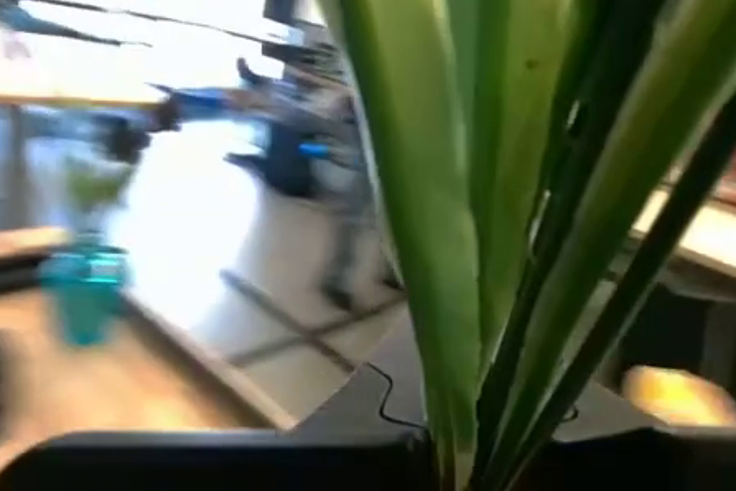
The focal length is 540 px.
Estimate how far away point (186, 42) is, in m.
3.984
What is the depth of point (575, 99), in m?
0.065
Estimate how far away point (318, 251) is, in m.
3.086
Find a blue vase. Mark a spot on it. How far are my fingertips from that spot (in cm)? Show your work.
Where the fingertips would meet: at (456, 321), depth: about 10.9 cm
Blue vase: at (86, 269), depth: about 59.3 cm
Forward = object depth - fingertip depth = 59.3 - 10.9 = 48.4 cm
Right of the fingertips: about -36.4 cm
Down from the fingertips: about 2.5 cm
Straight-line distance = sqrt(forward^2 + right^2 + down^2) = sqrt(48.4^2 + (-36.4)^2 + 2.5^2) = 60.6 cm
